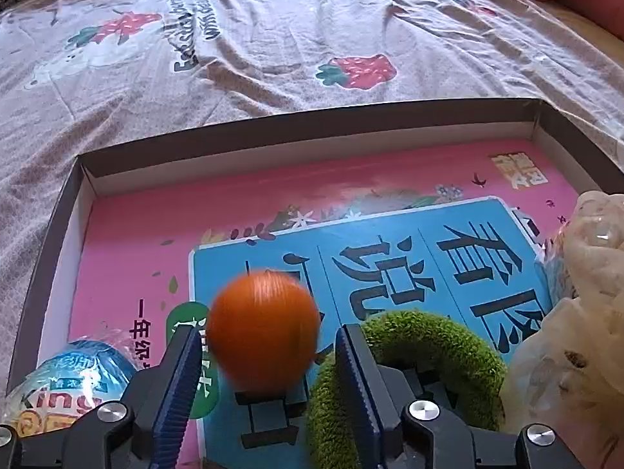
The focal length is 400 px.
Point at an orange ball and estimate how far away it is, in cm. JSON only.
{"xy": [263, 330], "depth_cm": 10.7}
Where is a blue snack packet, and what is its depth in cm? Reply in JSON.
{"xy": [73, 379], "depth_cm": 9.4}
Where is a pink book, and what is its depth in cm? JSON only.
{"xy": [137, 256], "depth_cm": 18.5}
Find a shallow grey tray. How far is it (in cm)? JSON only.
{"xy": [305, 121], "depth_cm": 21.3}
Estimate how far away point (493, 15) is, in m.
0.40
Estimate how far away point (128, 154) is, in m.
0.21
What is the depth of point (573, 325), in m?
0.08
